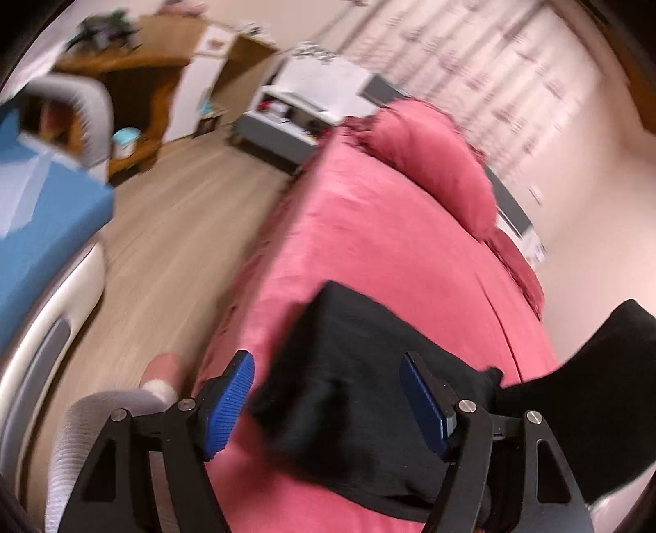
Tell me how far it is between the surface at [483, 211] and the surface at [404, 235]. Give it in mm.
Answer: 809
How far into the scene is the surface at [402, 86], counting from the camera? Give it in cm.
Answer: 118.4
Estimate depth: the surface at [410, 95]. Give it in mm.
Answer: 1215
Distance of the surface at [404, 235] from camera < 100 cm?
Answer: Yes
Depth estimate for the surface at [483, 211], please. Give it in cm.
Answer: 98.0
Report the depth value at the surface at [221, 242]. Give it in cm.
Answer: 79.9
